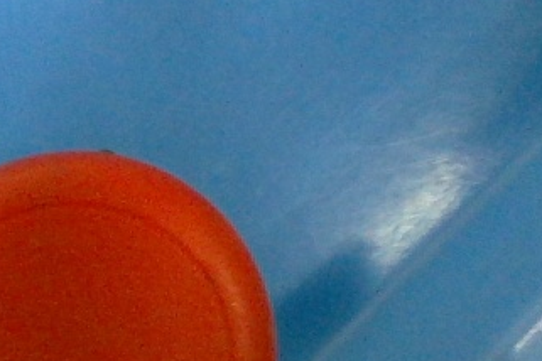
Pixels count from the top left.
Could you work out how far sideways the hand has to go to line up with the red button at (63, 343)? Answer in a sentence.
Taken left-right from the claw, the red button at (63, 343) is located 0.022 meters to the left.
